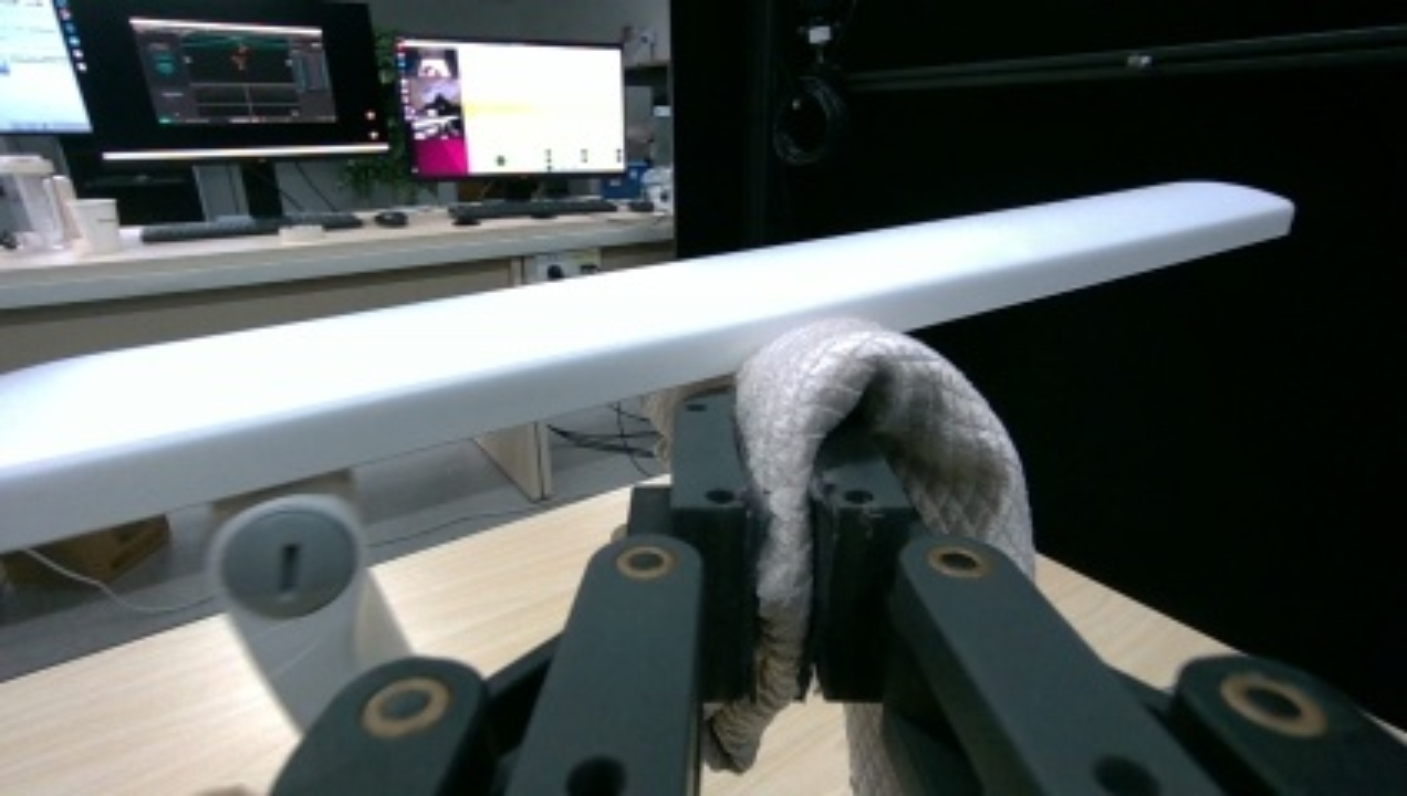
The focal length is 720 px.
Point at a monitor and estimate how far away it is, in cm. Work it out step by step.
Position in the image: (509, 104)
Endpoints: (403, 107), (622, 107)
Span in the image = 622 - 403 = 219 px
Physical span ≈ 59.4 cm
Depth = focal length × physical span / span in the image = 720 × 59.4 / 219 = 195.3 cm
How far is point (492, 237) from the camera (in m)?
1.689
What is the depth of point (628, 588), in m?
0.066
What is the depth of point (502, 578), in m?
0.563
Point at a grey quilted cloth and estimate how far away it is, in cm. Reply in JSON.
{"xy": [841, 369], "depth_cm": 9.0}
